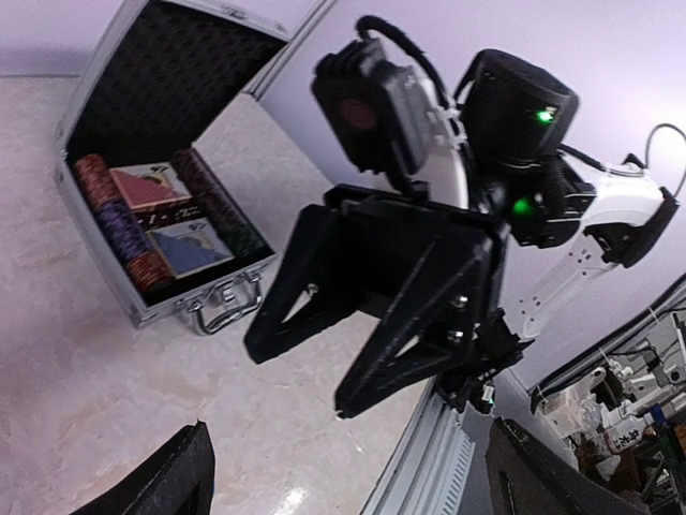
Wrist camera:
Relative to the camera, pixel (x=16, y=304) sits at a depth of 23.0 cm.
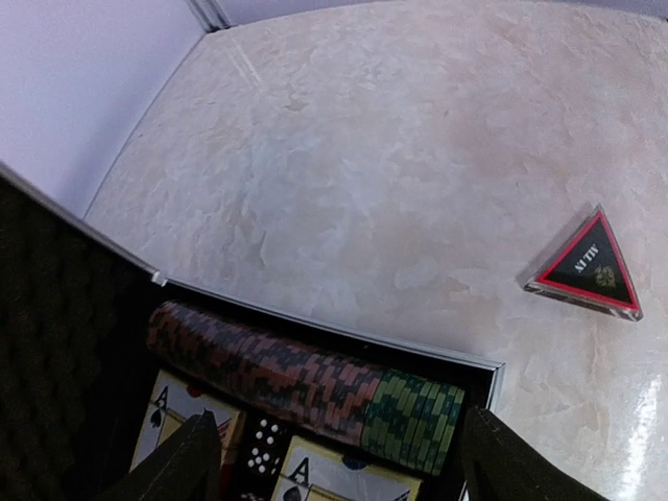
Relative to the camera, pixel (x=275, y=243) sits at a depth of 24.5 cm.
